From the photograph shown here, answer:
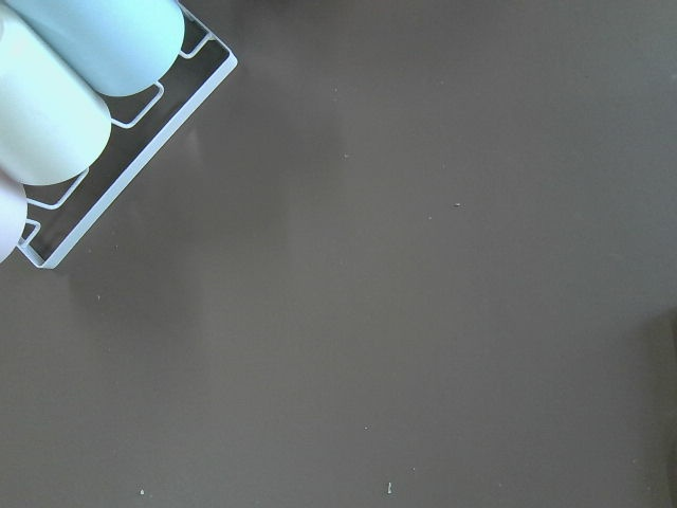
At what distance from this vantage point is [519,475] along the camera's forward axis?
1.101 feet

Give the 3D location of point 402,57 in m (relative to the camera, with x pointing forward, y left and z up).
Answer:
(0.370, -0.048, 0.150)

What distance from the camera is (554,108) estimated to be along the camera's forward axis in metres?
0.352

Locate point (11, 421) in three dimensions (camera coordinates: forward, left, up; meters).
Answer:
(0.390, 0.261, -0.131)

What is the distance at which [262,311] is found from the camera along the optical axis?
1.210 ft

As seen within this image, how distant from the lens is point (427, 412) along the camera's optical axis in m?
0.347

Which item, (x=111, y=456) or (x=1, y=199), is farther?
(x=111, y=456)

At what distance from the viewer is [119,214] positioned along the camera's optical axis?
0.391 metres

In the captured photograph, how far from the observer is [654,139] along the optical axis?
34.1 centimetres

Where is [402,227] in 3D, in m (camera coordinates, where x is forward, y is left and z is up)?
(0.360, -0.046, 0.022)

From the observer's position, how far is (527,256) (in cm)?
34.6

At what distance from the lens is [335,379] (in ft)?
1.173

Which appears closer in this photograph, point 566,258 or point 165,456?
point 566,258

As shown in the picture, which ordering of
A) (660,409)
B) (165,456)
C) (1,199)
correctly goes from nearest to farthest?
(1,199), (660,409), (165,456)

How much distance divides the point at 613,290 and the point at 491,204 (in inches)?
3.96

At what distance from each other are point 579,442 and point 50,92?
1.292 feet

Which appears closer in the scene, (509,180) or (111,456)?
(509,180)

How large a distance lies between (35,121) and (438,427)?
0.316 metres

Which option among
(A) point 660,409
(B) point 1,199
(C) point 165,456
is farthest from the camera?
(C) point 165,456

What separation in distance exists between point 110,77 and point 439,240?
0.779ft

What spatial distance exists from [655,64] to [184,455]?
0.443 m

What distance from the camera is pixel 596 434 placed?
33.1 cm

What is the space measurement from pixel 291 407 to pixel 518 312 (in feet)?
0.579
